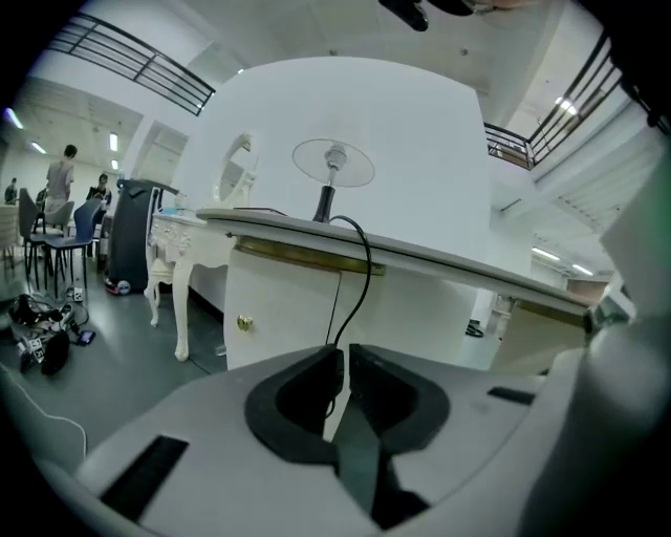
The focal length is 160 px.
Operator: Find a brass knob and give the pixel. If something is missing from the image, reply 'N/A'.
Robot: x=244, y=323
Operator: Give the pixel coordinates of the lampshade. If something is missing from the image, reply 'N/A'.
Robot: x=332, y=168
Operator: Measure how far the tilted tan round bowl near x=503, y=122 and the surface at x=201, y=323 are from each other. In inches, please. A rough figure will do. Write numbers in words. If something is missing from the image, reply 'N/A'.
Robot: N/A
